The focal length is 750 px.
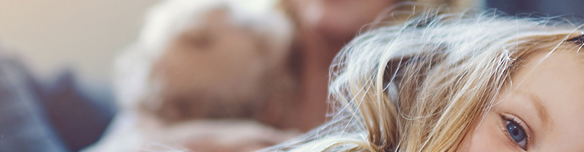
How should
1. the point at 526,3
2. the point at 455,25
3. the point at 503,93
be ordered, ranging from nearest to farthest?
the point at 503,93 < the point at 455,25 < the point at 526,3

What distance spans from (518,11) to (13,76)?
957 mm

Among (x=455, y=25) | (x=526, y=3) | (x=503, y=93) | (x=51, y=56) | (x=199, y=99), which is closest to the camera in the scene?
(x=503, y=93)

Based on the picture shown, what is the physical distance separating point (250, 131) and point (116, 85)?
1.66 feet

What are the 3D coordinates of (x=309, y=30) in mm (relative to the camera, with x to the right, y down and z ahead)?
(30, -84, 1385)

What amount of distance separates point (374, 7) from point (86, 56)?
882 mm

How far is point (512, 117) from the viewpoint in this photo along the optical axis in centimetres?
68

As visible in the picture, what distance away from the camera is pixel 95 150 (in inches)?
47.4

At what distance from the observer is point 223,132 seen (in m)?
1.08

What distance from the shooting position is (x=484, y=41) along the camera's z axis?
78 centimetres

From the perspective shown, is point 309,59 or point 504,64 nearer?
point 504,64

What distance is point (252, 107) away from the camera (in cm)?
125

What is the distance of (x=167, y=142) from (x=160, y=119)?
14 centimetres

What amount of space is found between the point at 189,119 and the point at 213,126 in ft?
0.31

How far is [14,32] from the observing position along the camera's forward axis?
1846 millimetres

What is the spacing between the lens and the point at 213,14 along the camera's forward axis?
4.09ft

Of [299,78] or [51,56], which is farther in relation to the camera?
[51,56]

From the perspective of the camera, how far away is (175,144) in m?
1.06

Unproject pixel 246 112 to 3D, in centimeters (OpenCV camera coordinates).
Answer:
(-8, 6, 125)

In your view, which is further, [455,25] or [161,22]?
[161,22]

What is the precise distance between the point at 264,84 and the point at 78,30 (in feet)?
2.72

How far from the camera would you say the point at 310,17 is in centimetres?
136

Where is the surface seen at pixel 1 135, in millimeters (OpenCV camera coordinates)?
(-461, 95, 1145)
